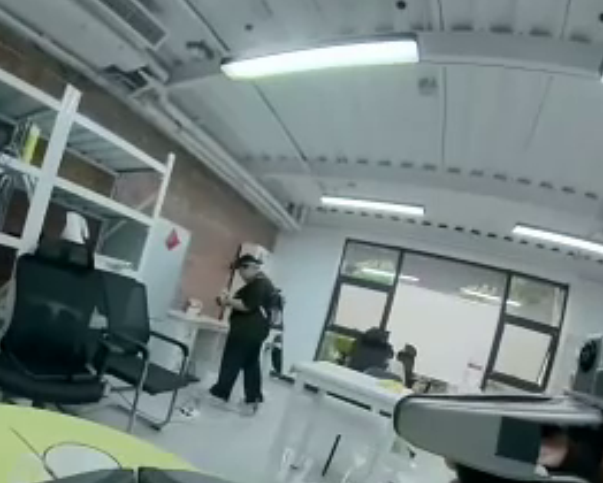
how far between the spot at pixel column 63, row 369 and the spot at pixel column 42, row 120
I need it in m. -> Going straight from the spot at pixel column 63, row 369 to the spot at pixel column 42, row 120 covers 1.78 m.
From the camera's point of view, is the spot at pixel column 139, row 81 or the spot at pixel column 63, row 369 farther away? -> From the camera's viewpoint, the farther of the spot at pixel column 63, row 369 and the spot at pixel column 139, row 81 is the spot at pixel column 139, row 81.
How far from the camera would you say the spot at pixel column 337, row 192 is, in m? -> The depth of the spot at pixel column 337, row 192 is 5.86 m.
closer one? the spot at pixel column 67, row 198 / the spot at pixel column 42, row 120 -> The nearer to the camera, of the spot at pixel column 67, row 198 and the spot at pixel column 42, row 120, is the spot at pixel column 42, row 120.
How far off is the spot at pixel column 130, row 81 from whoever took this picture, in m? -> Along the camera's viewing axis, the spot at pixel column 130, row 81 is 2.96 m out.
